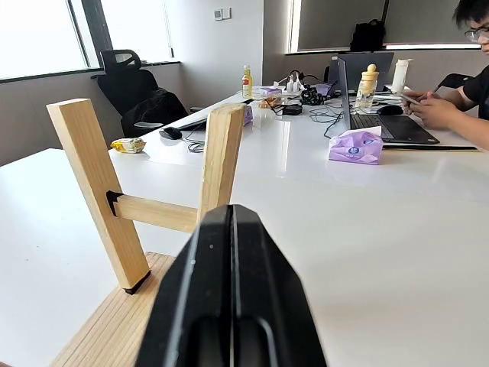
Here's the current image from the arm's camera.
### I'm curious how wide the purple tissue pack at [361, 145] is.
83 millimetres.

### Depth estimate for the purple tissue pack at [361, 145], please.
591 millimetres.

